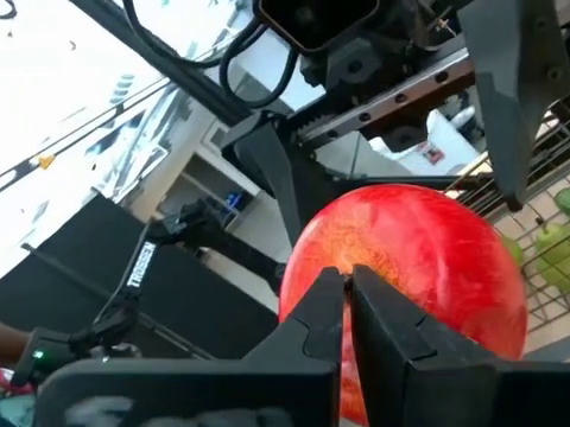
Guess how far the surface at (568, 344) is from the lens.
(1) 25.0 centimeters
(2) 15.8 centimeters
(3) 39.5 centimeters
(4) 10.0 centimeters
3
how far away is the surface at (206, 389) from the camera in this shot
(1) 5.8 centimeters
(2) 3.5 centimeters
2
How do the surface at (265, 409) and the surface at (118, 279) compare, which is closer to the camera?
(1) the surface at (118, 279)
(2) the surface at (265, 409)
2
